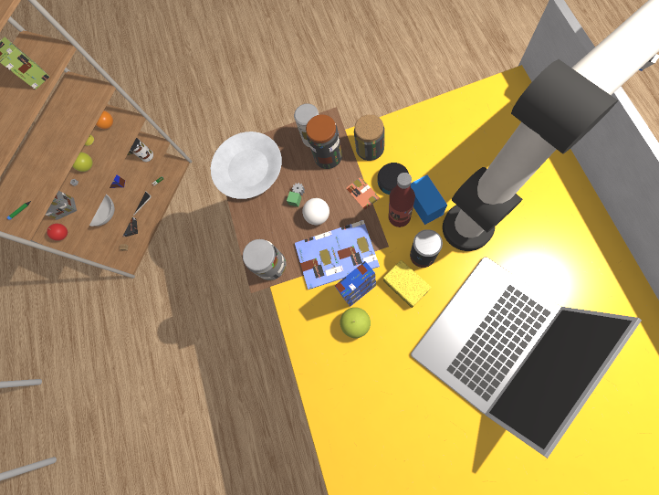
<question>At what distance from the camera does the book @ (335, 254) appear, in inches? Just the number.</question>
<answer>40.4</answer>
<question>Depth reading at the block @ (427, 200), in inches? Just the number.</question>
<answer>38.0</answer>
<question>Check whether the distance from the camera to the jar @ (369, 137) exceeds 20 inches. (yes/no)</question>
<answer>yes</answer>
